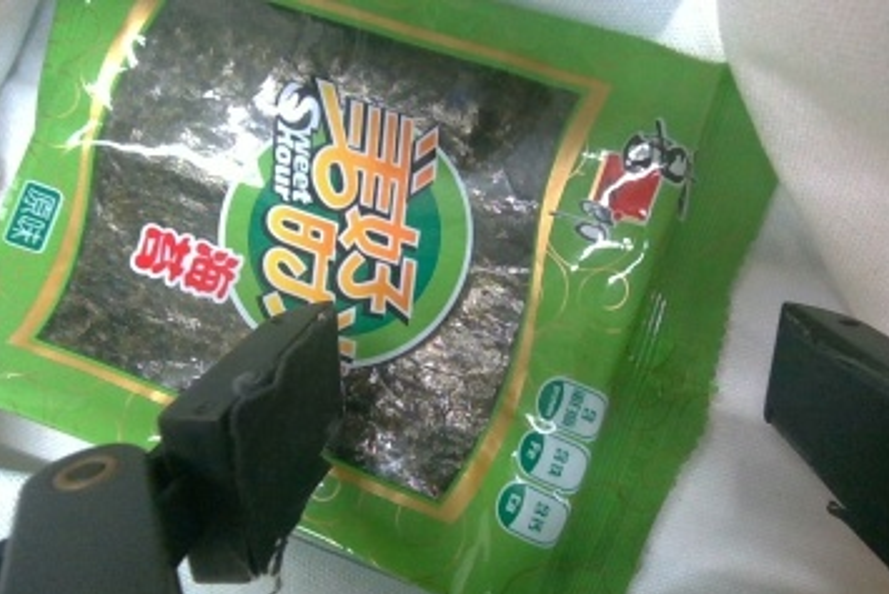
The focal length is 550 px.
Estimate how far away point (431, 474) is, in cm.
9.9
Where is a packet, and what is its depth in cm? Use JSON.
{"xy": [467, 169], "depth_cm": 10.4}
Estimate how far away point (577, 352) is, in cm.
9.8
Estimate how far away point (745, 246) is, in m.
0.112
